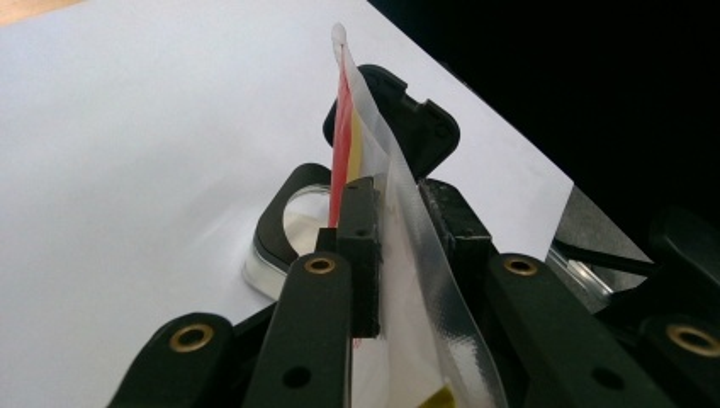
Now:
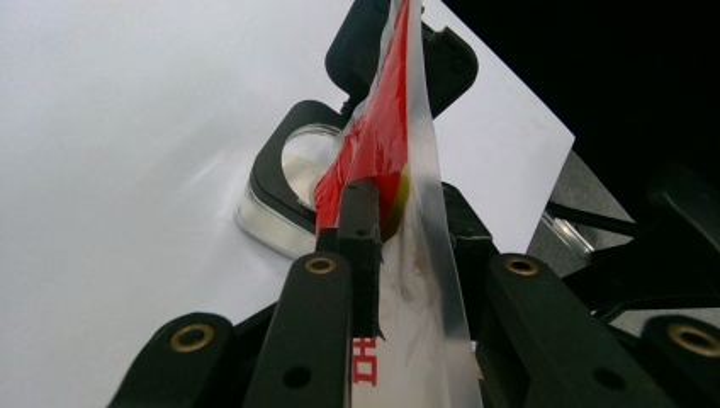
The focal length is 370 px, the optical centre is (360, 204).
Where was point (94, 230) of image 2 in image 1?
[110, 288]
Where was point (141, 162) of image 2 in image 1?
[156, 222]
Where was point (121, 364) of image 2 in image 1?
out of view
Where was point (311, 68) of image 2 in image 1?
[314, 129]
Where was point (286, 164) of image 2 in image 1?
[288, 223]
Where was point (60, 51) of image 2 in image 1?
[90, 125]
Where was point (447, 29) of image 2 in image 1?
[429, 102]
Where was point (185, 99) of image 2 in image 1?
[199, 162]
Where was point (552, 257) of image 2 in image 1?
hidden
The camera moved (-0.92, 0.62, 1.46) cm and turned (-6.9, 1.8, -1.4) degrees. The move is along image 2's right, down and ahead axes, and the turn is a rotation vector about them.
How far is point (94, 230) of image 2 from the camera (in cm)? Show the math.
Same point in image 1: (110, 288)
Lens distortion: small
With the camera's turn undone = (110, 288) rotated by (6.9, -1.8, 1.4) degrees = (96, 237)
Parallax in y = 237 - 230 = 7 px, too small to triangulate
Depth ≈ 22.8 cm
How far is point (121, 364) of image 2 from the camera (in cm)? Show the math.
Same point in image 1: out of view, so can't triangulate
Depth ≈ 21.3 cm
